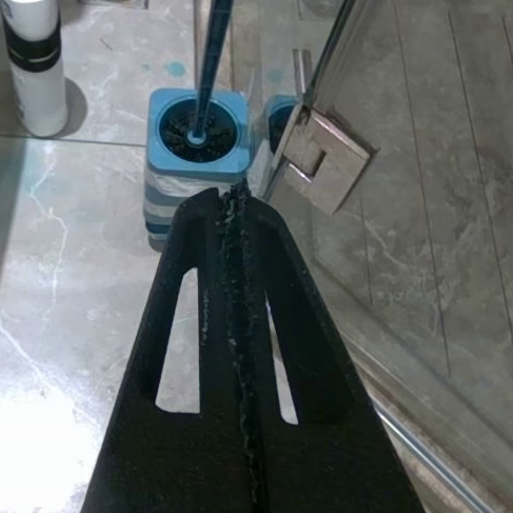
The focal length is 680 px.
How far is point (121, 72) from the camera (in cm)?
82.7
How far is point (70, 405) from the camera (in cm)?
65.3
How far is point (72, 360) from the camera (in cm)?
67.2
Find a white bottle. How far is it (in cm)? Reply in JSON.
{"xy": [34, 35], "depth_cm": 64.5}
